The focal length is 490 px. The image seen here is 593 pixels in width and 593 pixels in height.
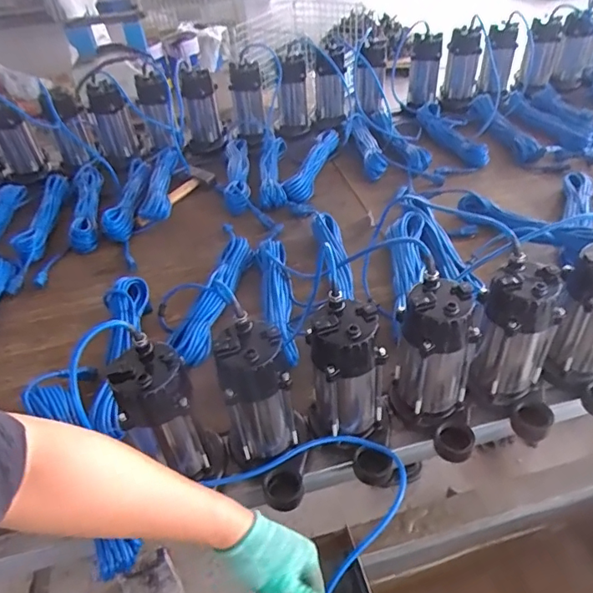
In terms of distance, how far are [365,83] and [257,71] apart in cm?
32.4

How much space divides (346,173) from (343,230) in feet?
0.804

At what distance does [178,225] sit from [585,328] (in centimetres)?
90.0

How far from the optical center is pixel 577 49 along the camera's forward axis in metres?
1.520

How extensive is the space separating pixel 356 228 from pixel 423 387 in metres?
0.522

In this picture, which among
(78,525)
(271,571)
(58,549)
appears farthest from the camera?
(58,549)

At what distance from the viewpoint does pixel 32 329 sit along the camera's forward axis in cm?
99.0

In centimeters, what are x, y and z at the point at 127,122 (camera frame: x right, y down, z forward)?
(-45.0, -46.4, 131.3)

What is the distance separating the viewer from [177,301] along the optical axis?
0.972 meters

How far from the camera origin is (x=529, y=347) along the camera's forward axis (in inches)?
28.82

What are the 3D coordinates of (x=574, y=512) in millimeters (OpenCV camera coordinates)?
(413, 321, 733)

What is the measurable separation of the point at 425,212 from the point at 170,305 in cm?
57.3

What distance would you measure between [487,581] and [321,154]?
1079 millimetres

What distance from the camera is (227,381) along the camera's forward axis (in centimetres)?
60.5

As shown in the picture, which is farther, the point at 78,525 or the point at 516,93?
the point at 516,93

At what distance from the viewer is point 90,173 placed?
136.2 cm

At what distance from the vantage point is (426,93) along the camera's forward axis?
5.037ft

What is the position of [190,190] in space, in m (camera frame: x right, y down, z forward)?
(-0.282, -0.284, 1.315)

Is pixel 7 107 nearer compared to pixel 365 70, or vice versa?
pixel 7 107

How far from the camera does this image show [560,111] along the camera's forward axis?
57.74 inches

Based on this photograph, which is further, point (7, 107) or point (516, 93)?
point (516, 93)

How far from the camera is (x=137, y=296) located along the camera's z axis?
0.975 meters

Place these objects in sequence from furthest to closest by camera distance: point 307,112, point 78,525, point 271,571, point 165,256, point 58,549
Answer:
1. point 307,112
2. point 165,256
3. point 58,549
4. point 271,571
5. point 78,525
